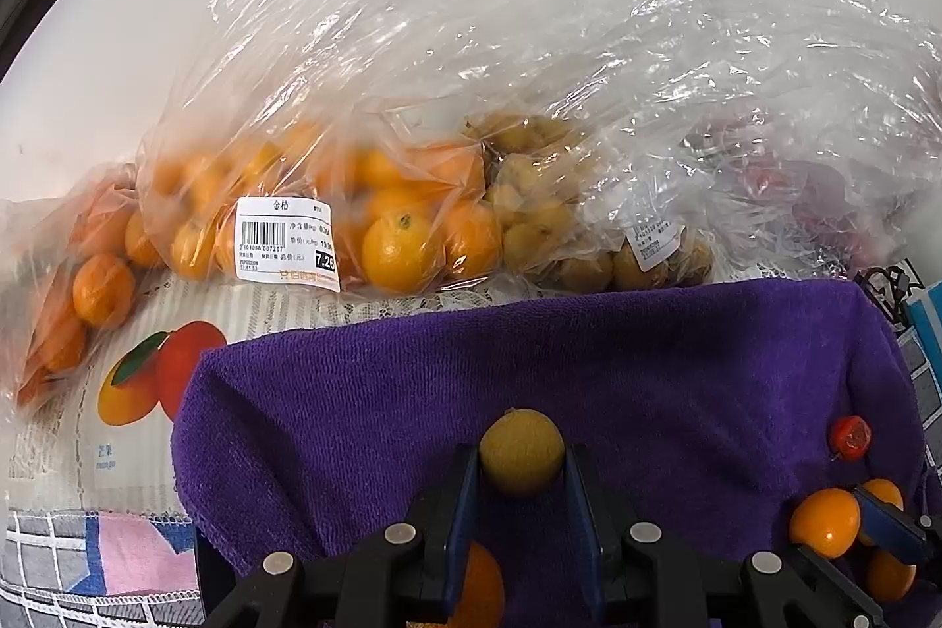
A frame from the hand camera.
- The small yellow-green round fruit seen at (521, 450) less wide than 0.01 m?
- no
- If you measured straight from the purple terry towel seen at (704, 400) to the white price label seen at (283, 236) with a ruler, what would you get? Give it in metres.
- Somewhere around 0.183 m.
- I'd like to know which is nearer the camera: the small yellow-green round fruit seen at (521, 450) or the purple terry towel.
- The small yellow-green round fruit, it seems.
